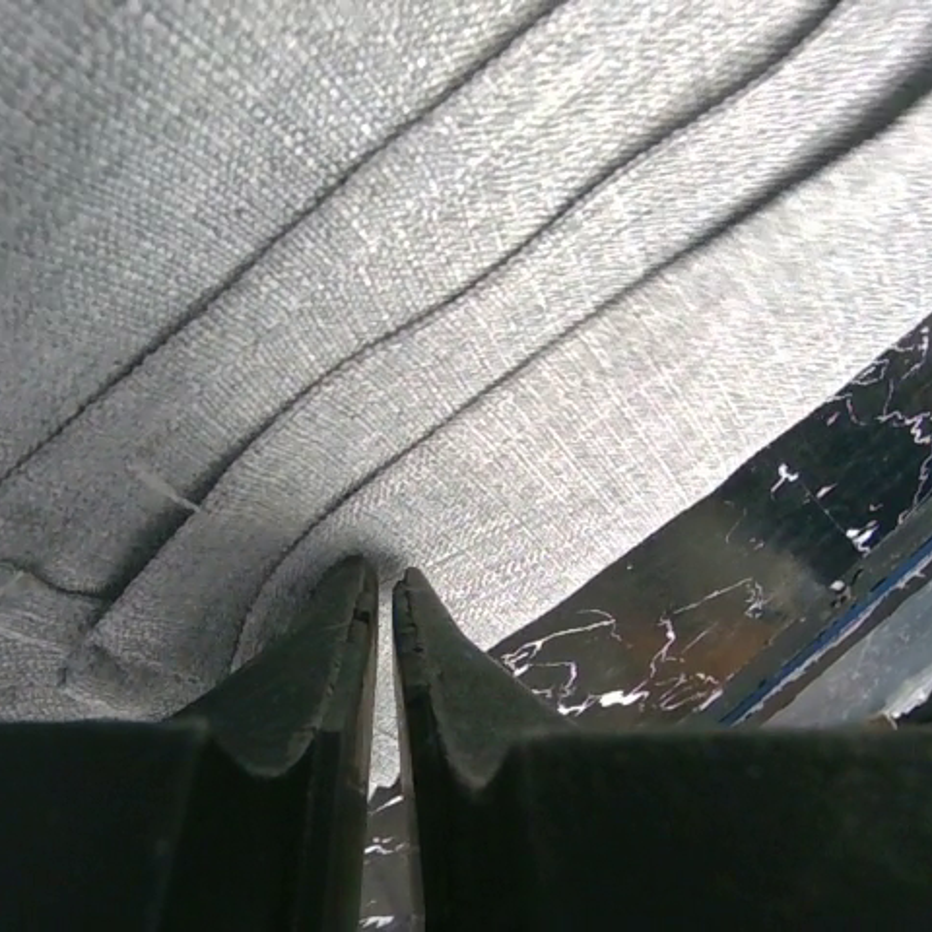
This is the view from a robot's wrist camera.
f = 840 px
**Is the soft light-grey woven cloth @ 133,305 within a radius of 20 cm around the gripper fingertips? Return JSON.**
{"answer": true}

